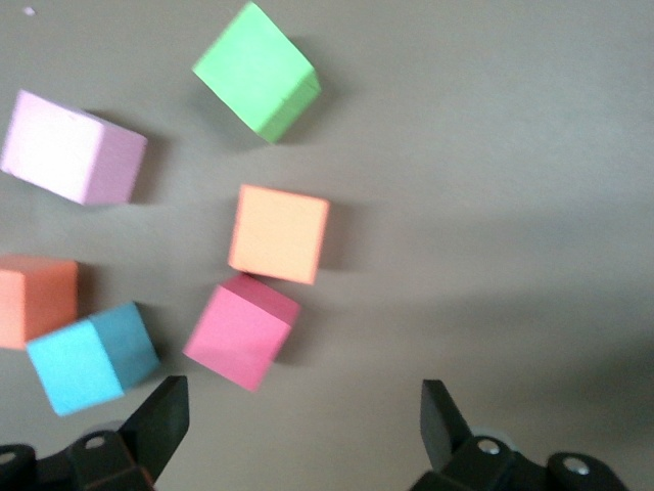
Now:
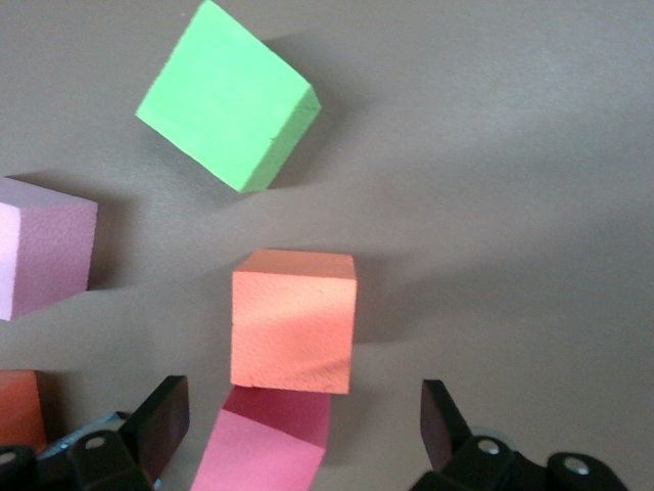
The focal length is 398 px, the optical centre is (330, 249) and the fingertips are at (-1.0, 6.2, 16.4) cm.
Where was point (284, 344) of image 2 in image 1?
[271, 241]
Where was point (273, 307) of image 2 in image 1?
[267, 214]
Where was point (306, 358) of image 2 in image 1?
[284, 254]
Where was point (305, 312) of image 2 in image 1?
[288, 220]
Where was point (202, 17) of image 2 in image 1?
[247, 14]
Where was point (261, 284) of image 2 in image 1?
[261, 197]
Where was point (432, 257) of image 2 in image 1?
[388, 210]
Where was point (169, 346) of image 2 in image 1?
[183, 253]
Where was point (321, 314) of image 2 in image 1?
[299, 223]
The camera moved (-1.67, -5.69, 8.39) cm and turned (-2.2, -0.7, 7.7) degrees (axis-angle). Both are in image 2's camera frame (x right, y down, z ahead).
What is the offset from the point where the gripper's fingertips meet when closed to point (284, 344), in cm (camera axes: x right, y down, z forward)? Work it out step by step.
In image 1: (271, 241)
Lens distortion: small
With the camera's turn undone = (271, 241) rotated by (2.2, 0.7, -7.7) degrees = (274, 233)
Parallax in y = 233 - 344 = -111 px
Pixels from centre = 233 - 249 = -16 px
Depth = (focal length * move down - pixels from centre * move ahead) / parallax = (398 * (-5.69) - (-16) * 8.39) / (-111) = (-2264.62 - (-134.24)) / (-111) = -2130.38 / (-111) = 19.2 cm
Right of the camera = (x - centre x) * depth / focal length = (284 - 330) * 19.2 / 398 = -2.2 cm
Down from the camera = (y - centre y) * depth / focal length = (344 - 249) * 19.2 / 398 = 4.6 cm
From the fingertips = (right, down, depth) - fingertips = (-2.2, 4.6, 19.2) - (-1.0, 6.2, 16.4) = (-1.2, -1.6, 2.8) cm
Between the fingers? no
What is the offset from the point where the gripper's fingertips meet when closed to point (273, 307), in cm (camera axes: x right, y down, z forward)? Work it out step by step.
In image 1: (267, 214)
Lens distortion: small
With the camera's turn undone = (267, 214) rotated by (2.2, 0.7, -7.7) degrees = (267, 207)
Parallax in y = 207 - 307 = -100 px
Pixels from centre = 207 - 249 = -42 px
Depth = (focal length * move down - pixels from centre * move ahead) / parallax = (398 * (-5.69) - (-42) * 8.39) / (-100) = (-2264.62 - (-352.38)) / (-100) = -1912.24 / (-100) = 19.1 cm
Right of the camera = (x - centre x) * depth / focal length = (273 - 330) * 19.1 / 398 = -2.7 cm
Down from the camera = (y - centre y) * depth / focal length = (307 - 249) * 19.1 / 398 = 2.8 cm
From the fingertips = (right, down, depth) - fingertips = (-2.7, 2.8, 19.1) - (-1.0, 6.2, 16.4) = (-1.7, -3.4, 2.7) cm
Between the fingers? no
